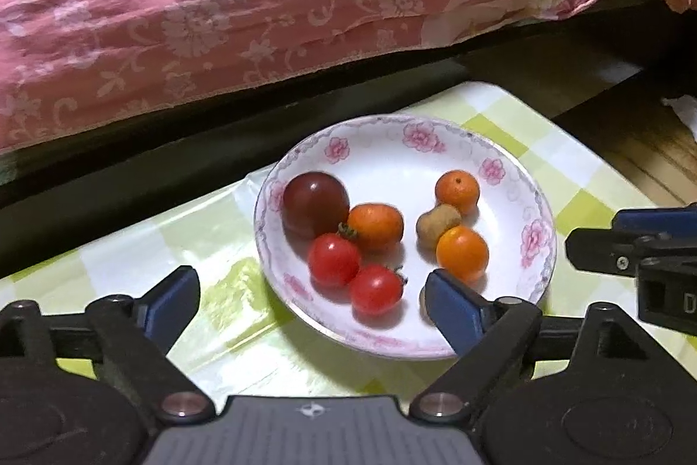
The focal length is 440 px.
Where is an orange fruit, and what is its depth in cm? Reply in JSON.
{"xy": [462, 253], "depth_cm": 23.1}
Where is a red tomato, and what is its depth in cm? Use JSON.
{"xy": [332, 256], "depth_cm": 23.7}
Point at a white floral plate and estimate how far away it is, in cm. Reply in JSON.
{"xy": [387, 159], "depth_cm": 31.8}
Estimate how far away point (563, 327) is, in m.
0.084
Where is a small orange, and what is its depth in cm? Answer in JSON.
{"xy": [459, 190], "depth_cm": 27.2}
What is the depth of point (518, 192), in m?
0.271
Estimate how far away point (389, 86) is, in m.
0.353
